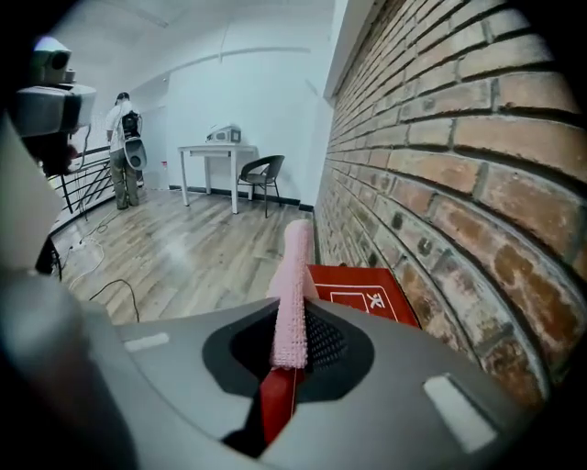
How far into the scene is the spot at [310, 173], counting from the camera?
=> Maybe 1.655 metres.
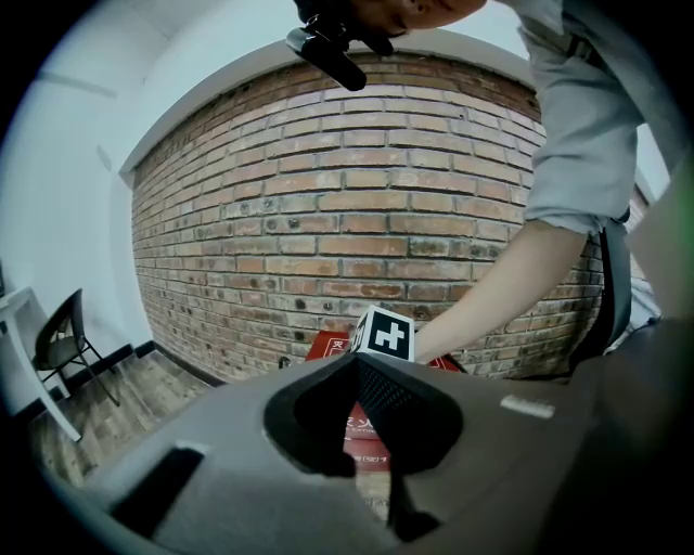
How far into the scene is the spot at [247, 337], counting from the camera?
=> Maybe 0.559 metres.
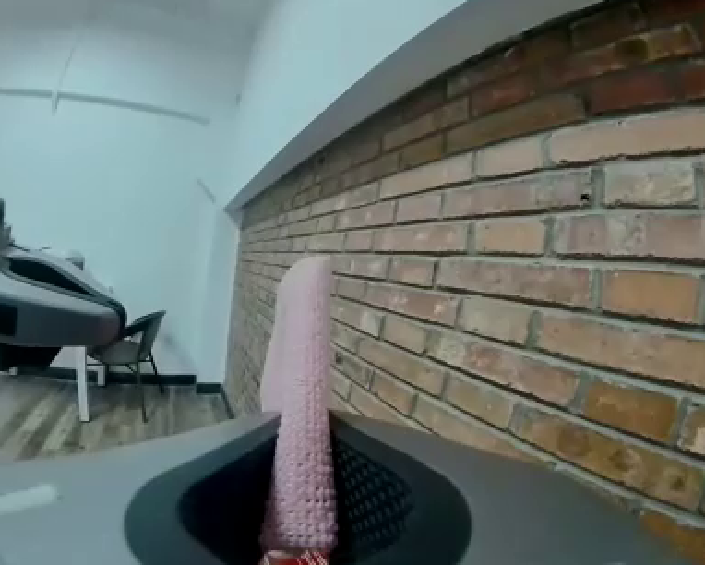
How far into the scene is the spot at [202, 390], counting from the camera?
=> Maybe 1.895 metres.
